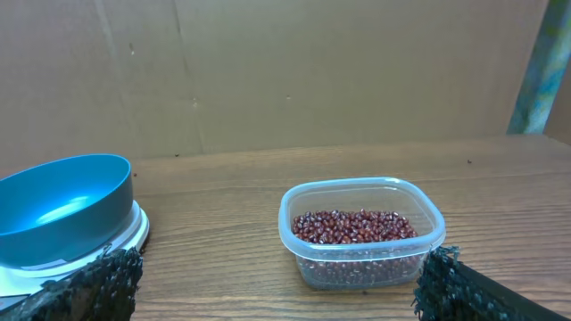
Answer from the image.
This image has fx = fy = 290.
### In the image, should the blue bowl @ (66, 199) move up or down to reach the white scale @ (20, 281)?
down

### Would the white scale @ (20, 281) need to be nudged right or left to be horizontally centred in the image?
right

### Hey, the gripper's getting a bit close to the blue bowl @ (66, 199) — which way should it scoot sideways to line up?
left

